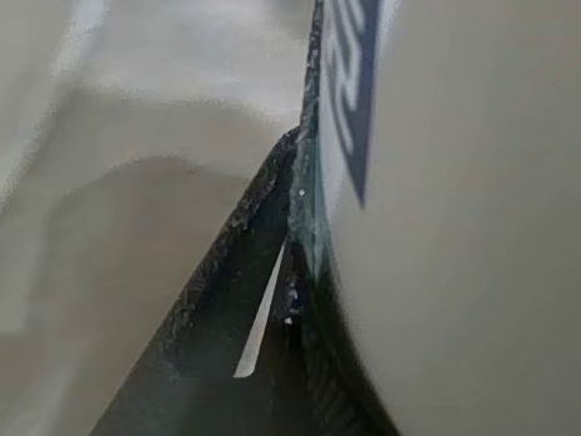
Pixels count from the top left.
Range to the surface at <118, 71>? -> I'd estimate 0.326 metres.
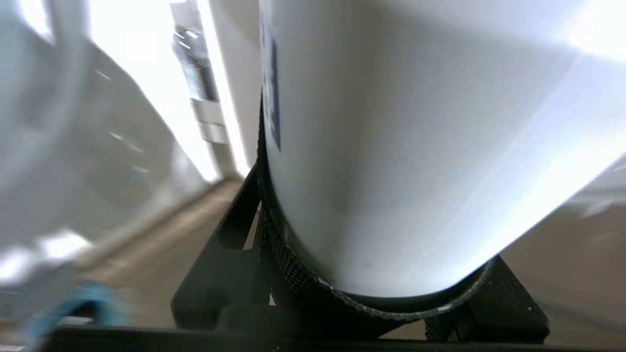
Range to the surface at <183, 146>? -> I'd estimate 0.305 metres.
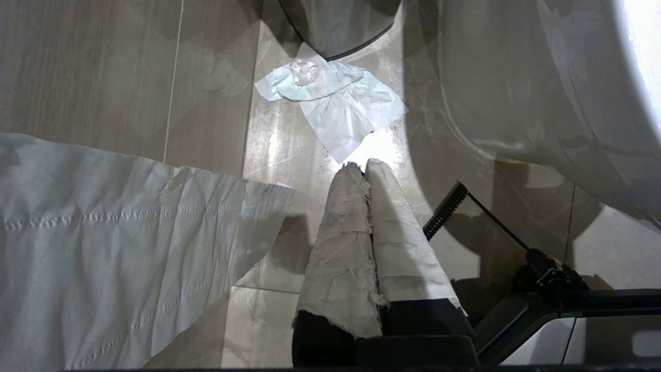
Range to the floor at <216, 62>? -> I'd estimate 0.436 metres.
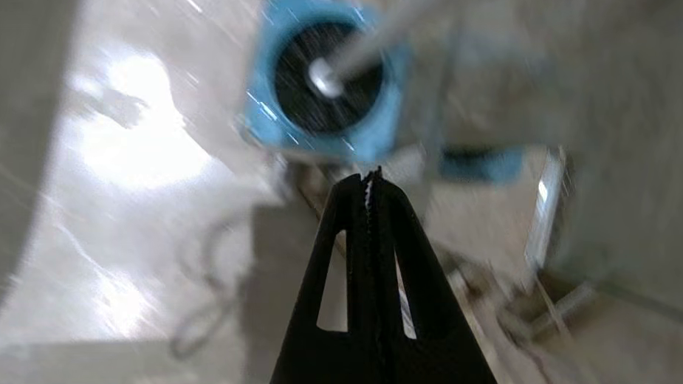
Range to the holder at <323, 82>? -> I'd estimate 0.323 metres.
